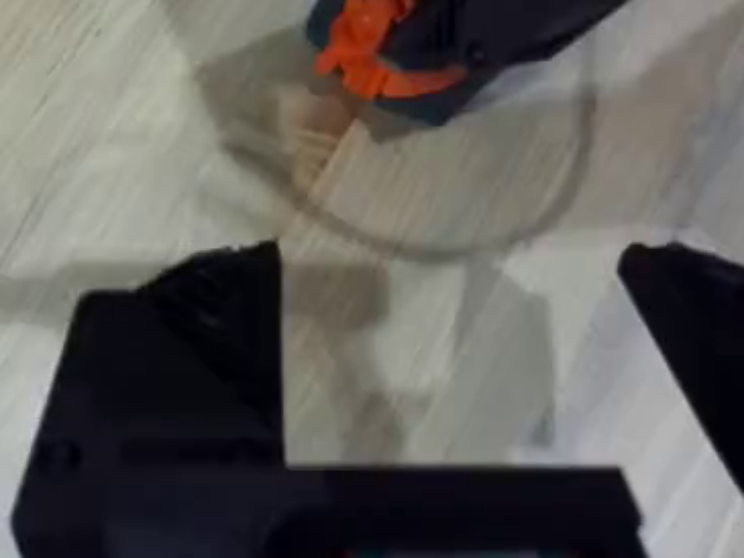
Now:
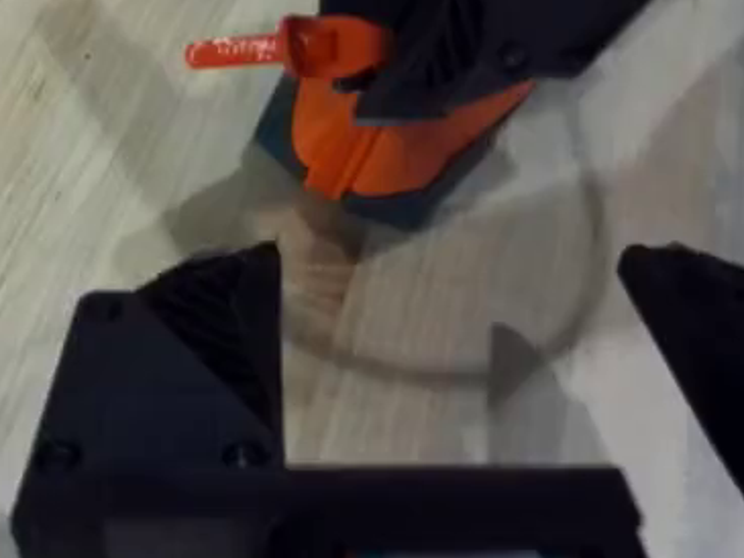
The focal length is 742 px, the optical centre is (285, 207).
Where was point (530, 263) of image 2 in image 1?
[500, 162]
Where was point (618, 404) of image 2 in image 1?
[539, 294]
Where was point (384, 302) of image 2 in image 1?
[360, 173]
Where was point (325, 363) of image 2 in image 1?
[297, 213]
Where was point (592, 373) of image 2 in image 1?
[524, 265]
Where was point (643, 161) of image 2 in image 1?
[639, 85]
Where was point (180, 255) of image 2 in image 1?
[194, 102]
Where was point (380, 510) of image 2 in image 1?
on the gripper
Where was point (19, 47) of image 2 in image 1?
out of view
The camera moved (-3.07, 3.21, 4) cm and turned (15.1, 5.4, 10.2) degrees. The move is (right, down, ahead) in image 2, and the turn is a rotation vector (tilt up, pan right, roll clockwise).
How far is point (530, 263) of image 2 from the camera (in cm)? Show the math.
In image 1: (500, 162)
Lens distortion: small
Without the rotation = (500, 162) rotated by (-15.1, -5.4, -10.2) degrees = (434, 326)
Parallax in x = 434 - 530 = -96 px
Pixels from centre = 434 - 285 = 149 px
Depth = (focal length * move right - pixels from centre * move ahead) / parallax = (742 * (-3.07) - 149 * 4) / (-96) = (-2277.94 - 596) / (-96) = -2873.94 / (-96) = 29.9 cm
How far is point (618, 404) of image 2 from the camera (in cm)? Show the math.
In image 1: (539, 294)
Lens distortion: small
Without the rotation = (539, 294) rotated by (-15.1, -5.4, -10.2) degrees = (505, 454)
Parallax in x = 505 - 618 = -113 px
Pixels from centre = 505 - 285 = 220 px
Depth = (focal length * move right - pixels from centre * move ahead) / parallax = (742 * (-3.07) - 220 * 4) / (-113) = (-2277.94 - 880) / (-113) = -3157.94 / (-113) = 27.9 cm
